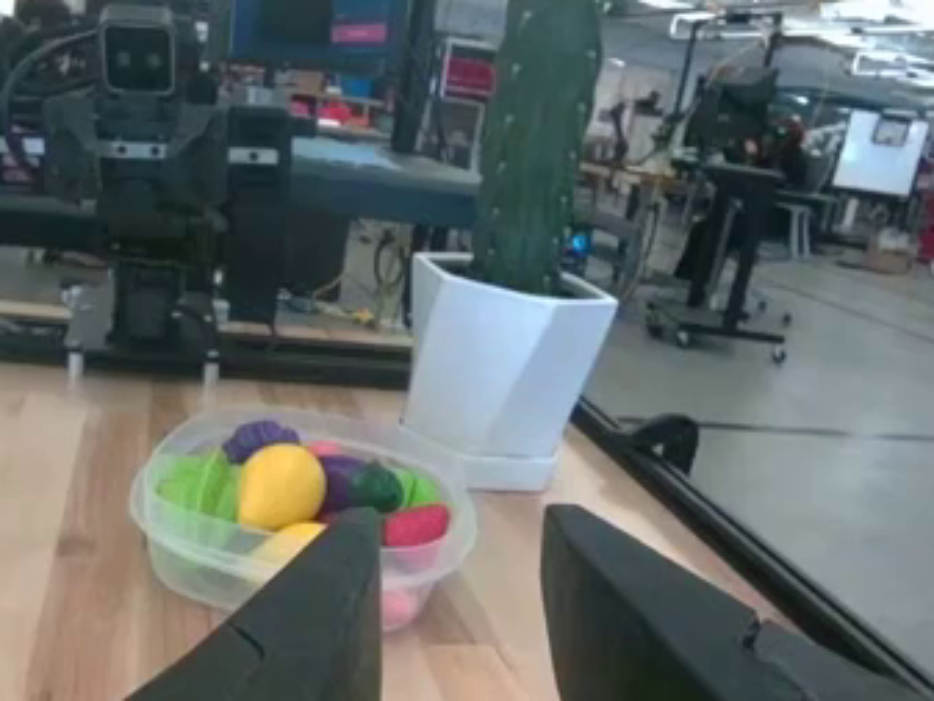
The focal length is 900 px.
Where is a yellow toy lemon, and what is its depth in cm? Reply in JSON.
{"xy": [284, 475], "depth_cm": 43.9}
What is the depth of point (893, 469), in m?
3.454
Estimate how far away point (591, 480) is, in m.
0.662
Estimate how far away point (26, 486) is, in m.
0.523
